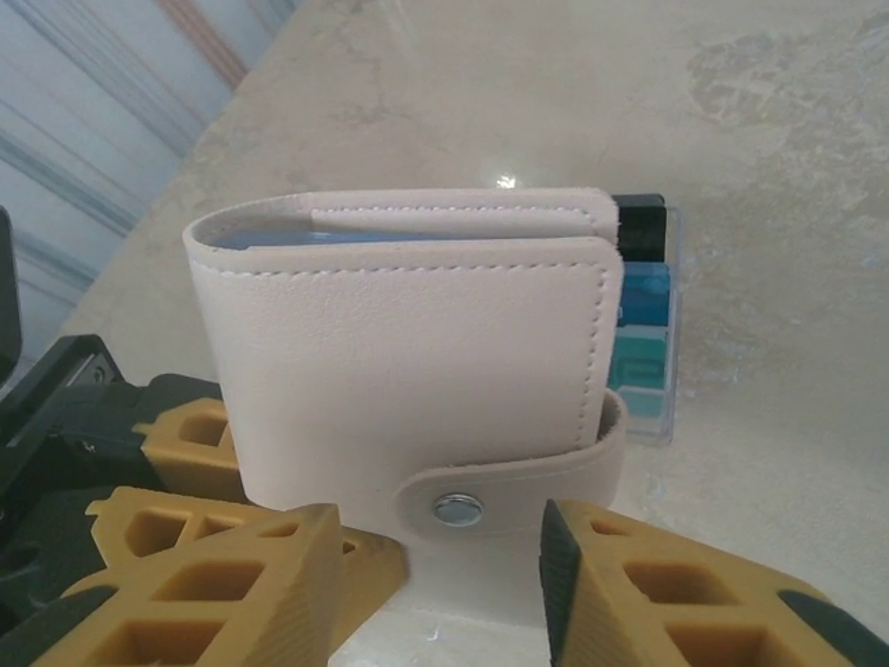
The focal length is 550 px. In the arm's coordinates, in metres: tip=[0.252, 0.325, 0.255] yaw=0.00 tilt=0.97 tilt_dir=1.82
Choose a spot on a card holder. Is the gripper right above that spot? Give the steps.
Card holder: at (411, 357)
Going straight down, the gripper lands at: (473, 536)
Offset right in the picture ≈ 0.000 m
Offset up in the picture ≈ 0.025 m
Picture right, in the arm's axes = (cos(yaw), sin(yaw)) = (cos(0.00), sin(0.00)) = (1.000, 0.000)
Picture up, in the arm's axes = (-sin(yaw), cos(yaw)) = (0.000, 1.000)
Move = offset right × picture right + offset up × picture up = 0.000 × (1.000, 0.000) + 0.025 × (0.000, 1.000) = (0.000, 0.025) m
New position = tip + move = (0.252, 0.325) + (0.000, 0.025) = (0.252, 0.350) m
Length of the move = √(0.000² + 0.025²) = 0.025 m
Lined up (within 0.02 m)? 0.025 ≥ 0.02, so no
